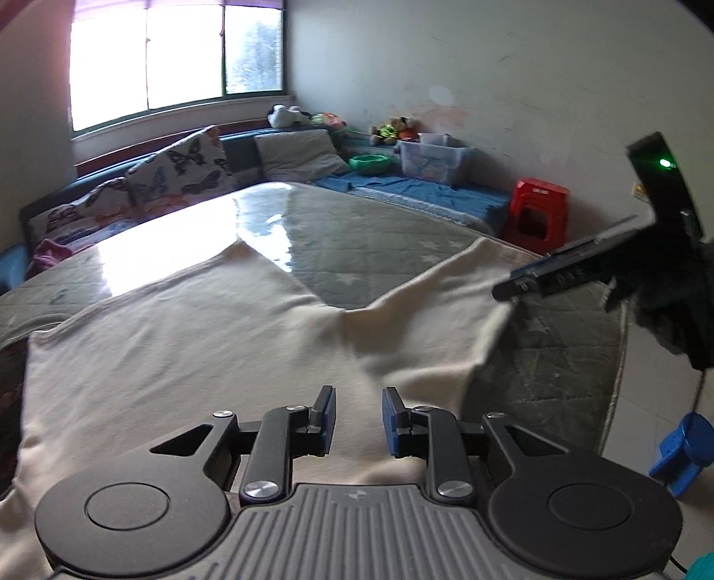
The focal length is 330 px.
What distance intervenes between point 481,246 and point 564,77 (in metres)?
1.843

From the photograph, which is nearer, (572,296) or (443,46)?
(572,296)

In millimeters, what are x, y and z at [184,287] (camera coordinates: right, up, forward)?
(-175, 28, 297)

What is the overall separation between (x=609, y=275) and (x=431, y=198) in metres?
1.556

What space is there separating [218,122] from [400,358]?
9.520ft

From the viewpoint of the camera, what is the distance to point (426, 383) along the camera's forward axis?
0.193 meters

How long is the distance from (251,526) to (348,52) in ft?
9.738

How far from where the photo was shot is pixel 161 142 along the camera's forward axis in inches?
69.26

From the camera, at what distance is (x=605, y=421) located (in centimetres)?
16.3

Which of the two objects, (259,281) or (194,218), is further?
(194,218)

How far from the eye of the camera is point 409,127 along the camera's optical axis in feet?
6.682

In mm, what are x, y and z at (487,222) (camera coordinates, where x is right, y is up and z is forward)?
(603, 441, 1431)

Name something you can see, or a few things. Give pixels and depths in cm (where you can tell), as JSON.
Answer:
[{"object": "red stool", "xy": [538, 210], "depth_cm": 148.6}, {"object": "cream shirt", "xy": [188, 339], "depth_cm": 23.3}, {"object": "table", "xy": [384, 232], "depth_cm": 41.7}, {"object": "window", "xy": [179, 58]}]

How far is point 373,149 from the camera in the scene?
2.155 m

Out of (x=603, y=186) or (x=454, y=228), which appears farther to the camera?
(x=603, y=186)

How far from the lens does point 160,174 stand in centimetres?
143.8

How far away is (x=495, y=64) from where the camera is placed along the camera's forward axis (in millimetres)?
1449

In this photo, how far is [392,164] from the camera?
6.776ft
